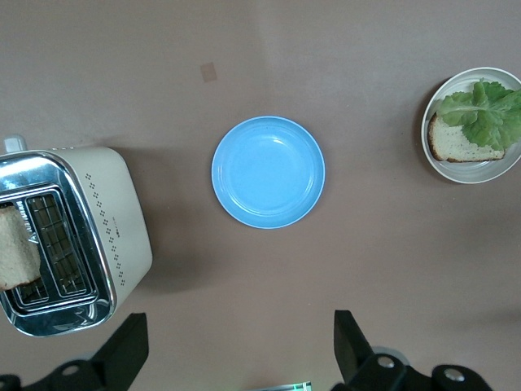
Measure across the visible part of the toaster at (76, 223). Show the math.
Real span: about 25.3 cm
Edge pixels: (76, 148), (76, 331)
Apparent span = 331 - 148 = 183 px
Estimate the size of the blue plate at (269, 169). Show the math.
Real span: about 19.8 cm
Edge pixels: (268, 116), (268, 228)
Apparent span = 228 - 116 = 112 px
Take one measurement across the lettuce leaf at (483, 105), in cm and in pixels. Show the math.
Real span: about 10.2 cm
Edge pixels: (475, 142), (488, 83)
Apparent span = sqrt((488 - 475)^2 + (142 - 83)^2) = 60 px
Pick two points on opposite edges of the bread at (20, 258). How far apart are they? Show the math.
Real span: about 9.0 cm
Edge pixels: (20, 214), (20, 284)
Apparent span = 284 - 214 = 70 px
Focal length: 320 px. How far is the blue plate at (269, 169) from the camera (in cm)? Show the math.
Depth = focal length * real span / apparent span = 320 * 19.8 / 112 = 56.6 cm
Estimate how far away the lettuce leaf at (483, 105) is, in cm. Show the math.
Depth = focal length * real span / apparent span = 320 * 10.2 / 60 = 54.4 cm
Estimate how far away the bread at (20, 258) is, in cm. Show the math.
Depth = focal length * real span / apparent span = 320 * 9.0 / 70 = 41.1 cm
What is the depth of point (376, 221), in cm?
60.0
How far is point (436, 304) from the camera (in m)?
0.638
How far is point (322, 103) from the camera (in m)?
0.555
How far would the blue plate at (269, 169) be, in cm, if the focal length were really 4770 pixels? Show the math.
Depth = focal length * real span / apparent span = 4770 * 19.8 / 112 = 843.3 cm
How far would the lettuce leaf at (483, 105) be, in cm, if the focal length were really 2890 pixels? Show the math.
Depth = focal length * real span / apparent span = 2890 * 10.2 / 60 = 491.3 cm
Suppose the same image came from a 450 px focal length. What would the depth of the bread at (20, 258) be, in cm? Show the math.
Depth = focal length * real span / apparent span = 450 * 9.0 / 70 = 57.9 cm
